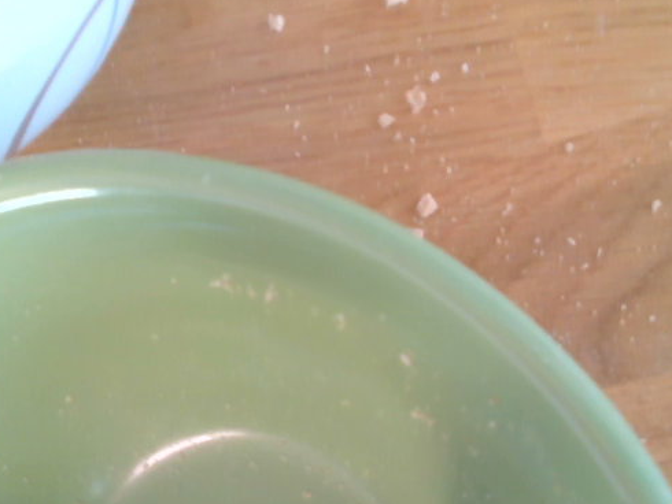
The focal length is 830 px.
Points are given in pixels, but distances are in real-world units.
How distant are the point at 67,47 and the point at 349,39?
59 millimetres

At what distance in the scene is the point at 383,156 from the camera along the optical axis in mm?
169

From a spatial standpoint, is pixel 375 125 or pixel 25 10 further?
pixel 375 125

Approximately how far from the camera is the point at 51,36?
5.22 inches

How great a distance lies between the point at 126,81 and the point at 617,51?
0.334 ft

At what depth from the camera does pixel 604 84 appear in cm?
16.2

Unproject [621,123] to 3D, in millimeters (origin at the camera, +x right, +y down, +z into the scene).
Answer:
(55, -25, 161)

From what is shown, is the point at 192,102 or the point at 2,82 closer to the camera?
the point at 2,82

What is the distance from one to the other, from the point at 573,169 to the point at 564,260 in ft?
0.059

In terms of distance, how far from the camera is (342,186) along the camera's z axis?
17.0 centimetres

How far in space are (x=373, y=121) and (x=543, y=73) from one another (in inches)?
1.37

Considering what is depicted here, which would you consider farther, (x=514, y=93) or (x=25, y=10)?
(x=514, y=93)

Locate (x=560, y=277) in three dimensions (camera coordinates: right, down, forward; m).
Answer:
(0.043, 0.005, 0.161)

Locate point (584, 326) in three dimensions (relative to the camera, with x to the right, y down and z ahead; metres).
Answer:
(0.047, 0.014, 0.159)

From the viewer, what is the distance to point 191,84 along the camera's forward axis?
179mm

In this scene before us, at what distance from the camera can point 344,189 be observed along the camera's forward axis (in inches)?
6.69

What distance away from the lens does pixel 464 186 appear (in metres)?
0.166

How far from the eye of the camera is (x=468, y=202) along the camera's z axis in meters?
0.165

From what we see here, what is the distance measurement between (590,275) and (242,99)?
80 mm

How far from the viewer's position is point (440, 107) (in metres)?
0.168

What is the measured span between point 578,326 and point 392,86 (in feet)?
0.198
